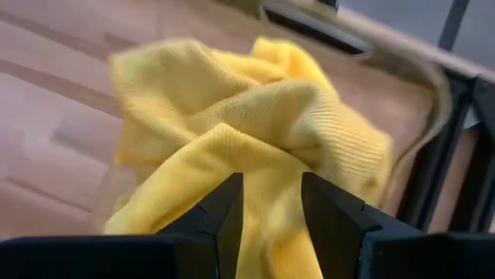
Operator: find the forward offset of the bunched yellow cloth at (255, 132) from the fingertips along the gripper's pointing direction
(in cm) Digits only.
Robot: 4.6
Operator: Which way is the bunched yellow cloth at (255, 132) from the fingertips, left or right, and how far? (in cm) Digits only. Count right as positive.
Robot: -0.9
Operator: Quick one: in the hand's frame, is the bunched yellow cloth at (255, 132) up or down from the tool line, and how far? (in cm) Digits only. Positive means up.
Robot: 0.7
